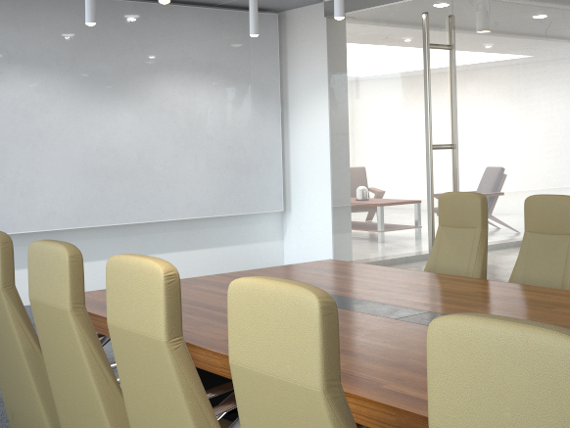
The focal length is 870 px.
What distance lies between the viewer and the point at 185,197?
10066 mm

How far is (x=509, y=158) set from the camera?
8.18 meters

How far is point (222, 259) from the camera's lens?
35.0 ft

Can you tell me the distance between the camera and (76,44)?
9177mm

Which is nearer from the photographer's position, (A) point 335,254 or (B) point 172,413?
(B) point 172,413

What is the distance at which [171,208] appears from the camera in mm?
9964

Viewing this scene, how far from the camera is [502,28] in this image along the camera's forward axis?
8118 millimetres

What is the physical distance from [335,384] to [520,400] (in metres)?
0.64

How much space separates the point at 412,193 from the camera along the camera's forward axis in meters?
9.24

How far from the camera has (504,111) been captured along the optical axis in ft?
26.8

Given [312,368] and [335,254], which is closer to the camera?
[312,368]

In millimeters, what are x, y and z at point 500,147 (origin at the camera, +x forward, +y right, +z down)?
(8251, 2070, -638)

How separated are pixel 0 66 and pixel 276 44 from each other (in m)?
3.48

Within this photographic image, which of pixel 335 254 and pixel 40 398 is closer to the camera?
pixel 40 398

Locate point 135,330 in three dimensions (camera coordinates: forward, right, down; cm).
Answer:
(306, -52, 40)

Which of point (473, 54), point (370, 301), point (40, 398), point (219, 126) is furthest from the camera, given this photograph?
point (219, 126)

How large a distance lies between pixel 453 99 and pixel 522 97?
852 mm

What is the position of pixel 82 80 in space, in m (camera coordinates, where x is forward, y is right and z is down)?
(9.23, -2.15, -1.42)

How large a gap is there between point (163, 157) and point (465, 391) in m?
8.26

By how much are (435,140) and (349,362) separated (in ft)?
18.7

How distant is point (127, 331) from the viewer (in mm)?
3113

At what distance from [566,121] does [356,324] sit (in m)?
4.21

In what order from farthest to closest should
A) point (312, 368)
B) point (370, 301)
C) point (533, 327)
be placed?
1. point (370, 301)
2. point (312, 368)
3. point (533, 327)
